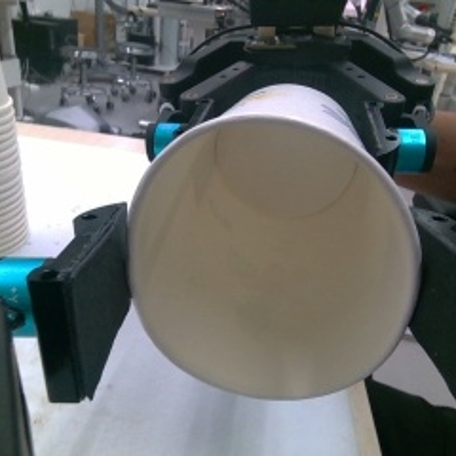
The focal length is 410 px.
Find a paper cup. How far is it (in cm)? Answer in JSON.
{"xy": [276, 251], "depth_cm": 13.7}
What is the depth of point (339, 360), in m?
0.095
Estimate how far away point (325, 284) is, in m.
0.117
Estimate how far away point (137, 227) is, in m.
0.094
